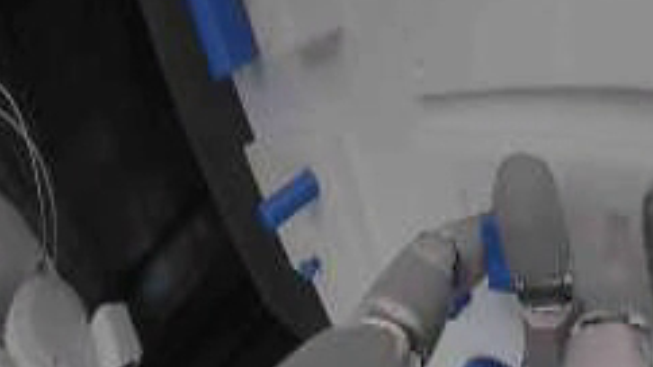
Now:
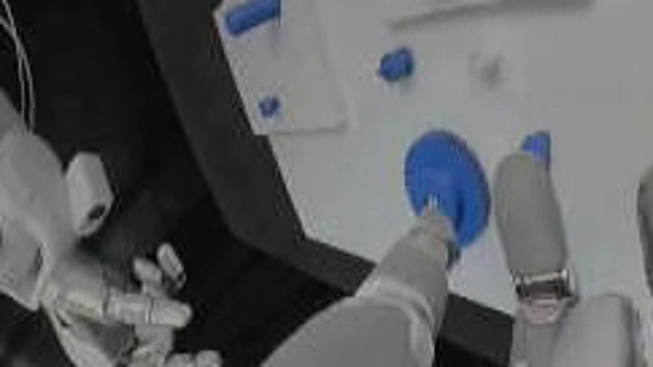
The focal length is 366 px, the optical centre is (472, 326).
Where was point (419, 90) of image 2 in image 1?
[478, 323]
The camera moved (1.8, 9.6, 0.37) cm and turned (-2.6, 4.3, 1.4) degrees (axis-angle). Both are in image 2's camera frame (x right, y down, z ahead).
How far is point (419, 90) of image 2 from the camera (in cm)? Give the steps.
Same point in image 1: (478, 323)
Lens distortion: too large to triangulate
Estimated depth ~ 18.7 cm
